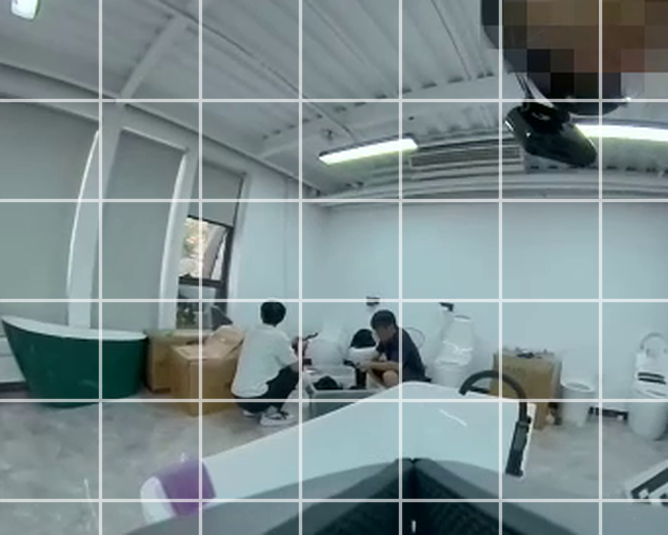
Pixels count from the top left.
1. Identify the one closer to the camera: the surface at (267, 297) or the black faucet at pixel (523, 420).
black faucet at pixel (523, 420)
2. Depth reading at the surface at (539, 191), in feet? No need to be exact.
9
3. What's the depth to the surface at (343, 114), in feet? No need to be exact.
10
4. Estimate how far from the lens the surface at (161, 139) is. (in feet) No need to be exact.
11
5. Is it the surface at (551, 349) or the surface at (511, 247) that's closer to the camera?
surface at (551, 349)
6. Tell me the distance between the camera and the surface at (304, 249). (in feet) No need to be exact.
15
